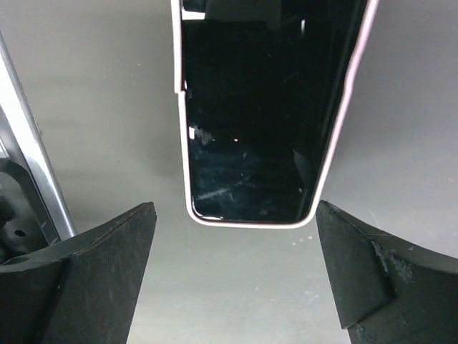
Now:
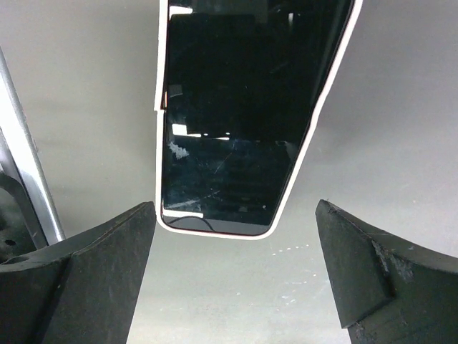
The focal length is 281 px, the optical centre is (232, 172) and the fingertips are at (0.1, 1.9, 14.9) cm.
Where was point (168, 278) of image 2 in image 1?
[183, 272]
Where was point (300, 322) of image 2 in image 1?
[324, 321]
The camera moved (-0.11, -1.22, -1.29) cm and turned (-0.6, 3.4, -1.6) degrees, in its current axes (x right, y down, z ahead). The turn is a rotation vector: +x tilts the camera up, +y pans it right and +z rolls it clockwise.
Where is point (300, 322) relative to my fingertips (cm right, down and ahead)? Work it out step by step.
In image 1: (324, 321)
Lens distortion: small
Corrected for the turn = (324, 321) rotated by (0.6, -3.4, 1.6) degrees = (301, 317)
Disparity in y = 317 - 322 = -5 px, too small to triangulate
Depth: about 28.8 cm
Right of the camera: about 7.0 cm
Down from the camera: about 15.6 cm
From the fingertips = (right, down, depth) - fingertips = (7.0, 15.6, 28.8) - (0.1, 1.9, 14.9) = (6.9, 13.7, 13.9) cm
Between the fingers? no
